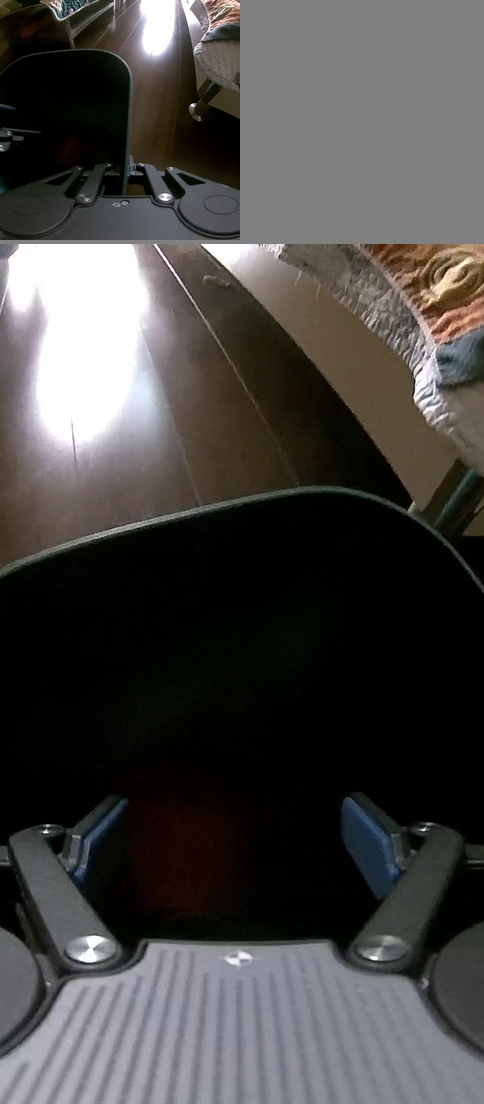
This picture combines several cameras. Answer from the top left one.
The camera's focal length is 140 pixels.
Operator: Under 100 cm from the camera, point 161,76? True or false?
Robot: true
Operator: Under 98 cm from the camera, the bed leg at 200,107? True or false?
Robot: true
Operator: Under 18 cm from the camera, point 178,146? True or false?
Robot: false
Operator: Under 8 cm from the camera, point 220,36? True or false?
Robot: false
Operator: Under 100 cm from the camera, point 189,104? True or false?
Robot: true
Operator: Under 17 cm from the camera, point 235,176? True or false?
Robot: false
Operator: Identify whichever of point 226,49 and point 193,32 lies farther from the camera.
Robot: point 193,32
